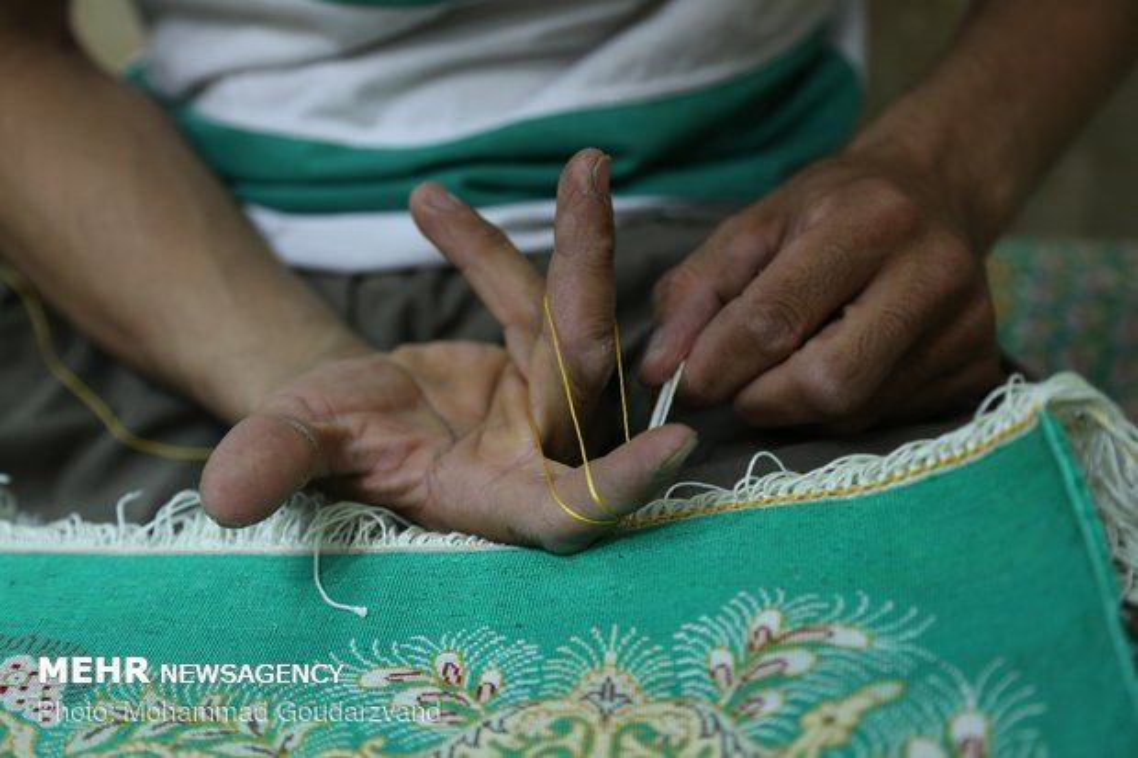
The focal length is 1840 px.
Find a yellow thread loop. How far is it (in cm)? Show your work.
Location: (577, 426)
Edges: (547, 294), (588, 523)
Apparent size = sqrt((588 - 547)^2 + (523 - 294)^2) = 233 px
Physical size: about 7.4 cm
Depth = focal length * physical size / apparent size = 1840 * 7.4 / 233 = 58.4 cm
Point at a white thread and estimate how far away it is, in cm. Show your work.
Location: (325, 595)
Edges: (312, 551), (360, 617)
Apparent size = sqrt((360 - 312)^2 + (617 - 551)^2) = 82 px
Physical size: about 2.6 cm
Depth = focal length * physical size / apparent size = 1840 * 2.6 / 82 = 58.3 cm
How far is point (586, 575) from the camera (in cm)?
59.0
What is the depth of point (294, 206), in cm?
77.6
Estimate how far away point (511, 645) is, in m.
0.573
